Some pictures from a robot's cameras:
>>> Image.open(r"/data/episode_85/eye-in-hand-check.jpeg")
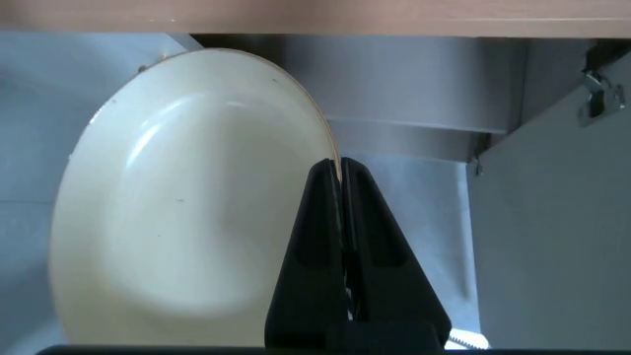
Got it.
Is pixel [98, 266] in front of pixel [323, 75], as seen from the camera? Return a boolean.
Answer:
True
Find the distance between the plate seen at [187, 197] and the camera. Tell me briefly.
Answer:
Close to 15.3 cm.
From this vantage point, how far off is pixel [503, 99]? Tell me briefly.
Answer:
I'd say 49.6 cm.
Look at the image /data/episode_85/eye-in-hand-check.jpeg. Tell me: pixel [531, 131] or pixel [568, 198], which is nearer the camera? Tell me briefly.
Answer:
Pretty sure it's pixel [568, 198].
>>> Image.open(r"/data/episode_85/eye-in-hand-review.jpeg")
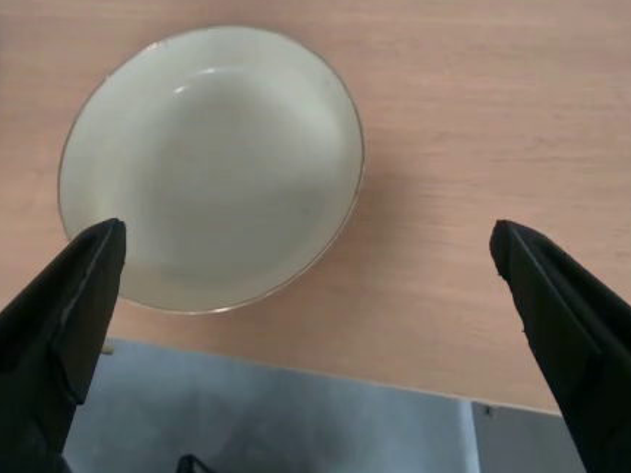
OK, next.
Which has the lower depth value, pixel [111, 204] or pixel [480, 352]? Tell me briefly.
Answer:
Pixel [480, 352] is the nearer one.
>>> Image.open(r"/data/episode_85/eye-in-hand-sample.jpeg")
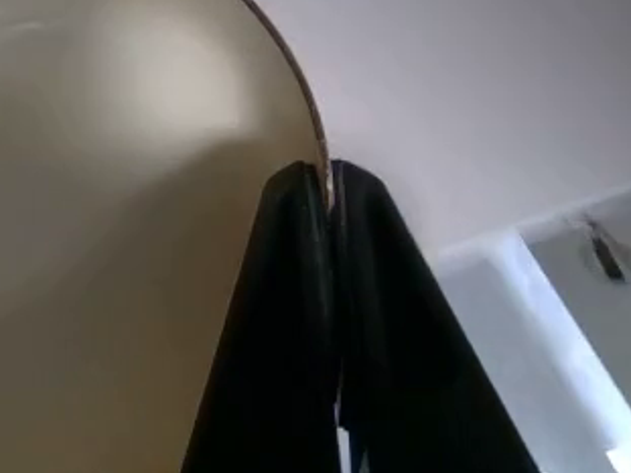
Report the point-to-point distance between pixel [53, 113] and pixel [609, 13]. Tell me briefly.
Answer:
Close to 12.6 cm.
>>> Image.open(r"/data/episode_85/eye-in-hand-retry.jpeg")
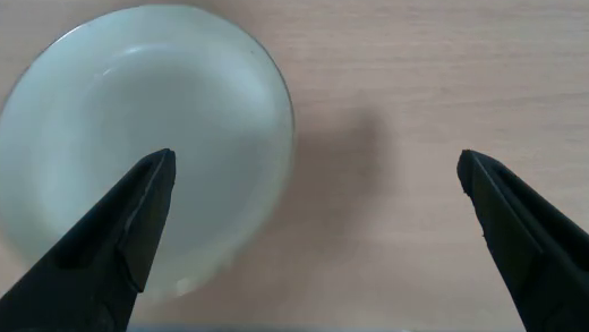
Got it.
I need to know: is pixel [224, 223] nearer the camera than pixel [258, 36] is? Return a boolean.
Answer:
True
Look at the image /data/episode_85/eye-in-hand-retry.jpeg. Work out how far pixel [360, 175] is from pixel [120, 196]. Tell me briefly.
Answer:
Estimated: 11.4 cm.
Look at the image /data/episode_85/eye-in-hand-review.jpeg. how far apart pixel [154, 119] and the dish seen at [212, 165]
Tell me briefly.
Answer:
Looks like 4.4 cm.
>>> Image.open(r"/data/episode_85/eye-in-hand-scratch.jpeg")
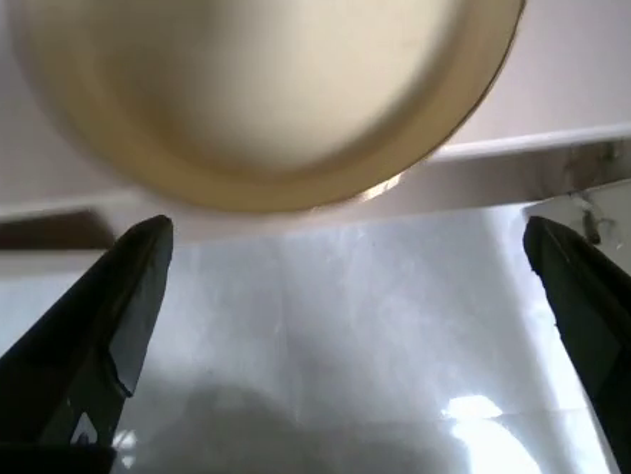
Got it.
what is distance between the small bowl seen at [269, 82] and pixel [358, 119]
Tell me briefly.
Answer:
It's about 3.1 cm.
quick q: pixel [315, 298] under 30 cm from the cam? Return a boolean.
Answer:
False
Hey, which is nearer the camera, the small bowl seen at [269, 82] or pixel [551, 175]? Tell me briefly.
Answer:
The small bowl seen at [269, 82] sits closer.
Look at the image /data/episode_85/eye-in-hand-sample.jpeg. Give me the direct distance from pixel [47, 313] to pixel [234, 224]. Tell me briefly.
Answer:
Estimated: 4.7 cm.
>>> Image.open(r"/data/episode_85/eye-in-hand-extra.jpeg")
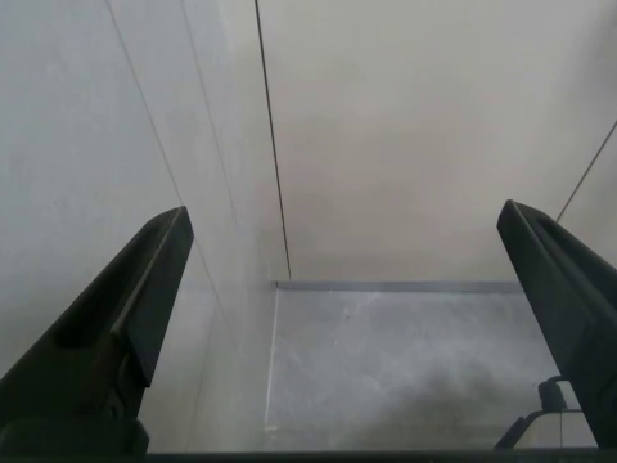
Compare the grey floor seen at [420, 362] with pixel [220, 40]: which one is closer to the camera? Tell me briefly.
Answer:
Pixel [220, 40].
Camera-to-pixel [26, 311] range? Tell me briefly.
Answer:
Maybe 14.9 cm.
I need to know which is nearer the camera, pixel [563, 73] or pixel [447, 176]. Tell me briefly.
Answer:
That's pixel [563, 73].
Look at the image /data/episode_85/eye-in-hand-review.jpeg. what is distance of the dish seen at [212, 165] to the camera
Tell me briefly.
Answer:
It's roughly 22.8 cm from the lens.
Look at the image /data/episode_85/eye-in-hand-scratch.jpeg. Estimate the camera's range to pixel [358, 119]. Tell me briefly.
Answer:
Somewhere near 15.5 cm.
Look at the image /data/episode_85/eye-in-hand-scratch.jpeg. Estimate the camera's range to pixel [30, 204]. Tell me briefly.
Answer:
About 16.2 cm from the camera.
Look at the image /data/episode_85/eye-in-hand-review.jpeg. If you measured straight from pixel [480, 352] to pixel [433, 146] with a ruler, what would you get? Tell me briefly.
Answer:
My estimate is 9.3 cm.
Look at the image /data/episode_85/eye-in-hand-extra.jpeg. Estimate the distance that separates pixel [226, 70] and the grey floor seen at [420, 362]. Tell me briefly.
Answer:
It comes to 57.6 cm.
